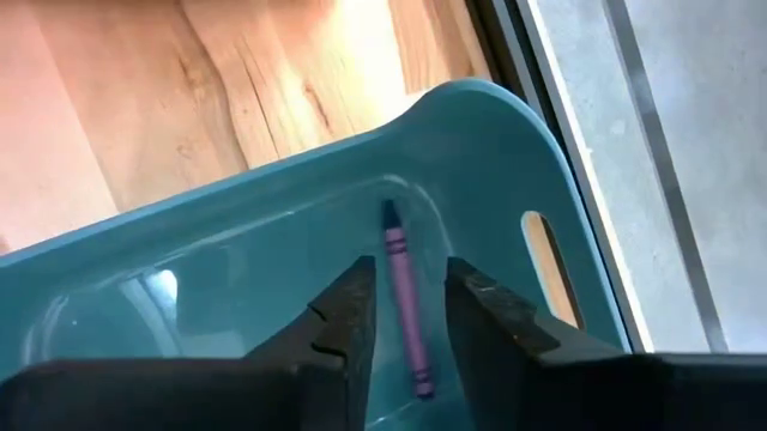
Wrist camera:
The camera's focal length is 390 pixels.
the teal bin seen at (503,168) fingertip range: 0.053 meters
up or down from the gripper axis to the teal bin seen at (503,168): up
